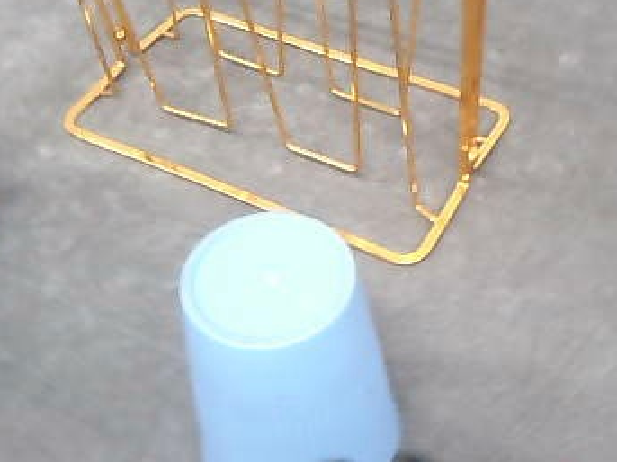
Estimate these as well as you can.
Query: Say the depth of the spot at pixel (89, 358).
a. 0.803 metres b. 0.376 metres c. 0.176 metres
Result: b.
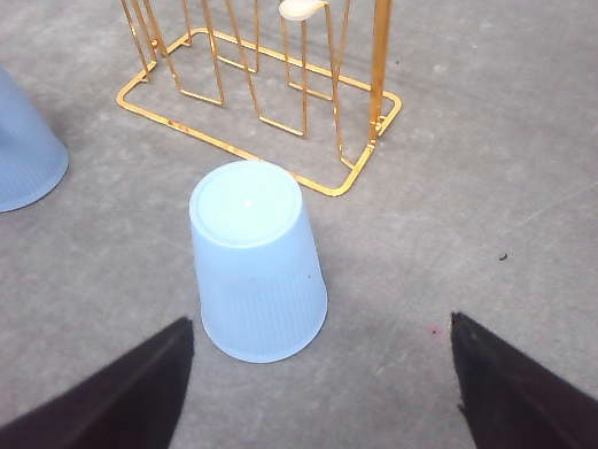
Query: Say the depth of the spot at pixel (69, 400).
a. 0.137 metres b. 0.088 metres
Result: b.
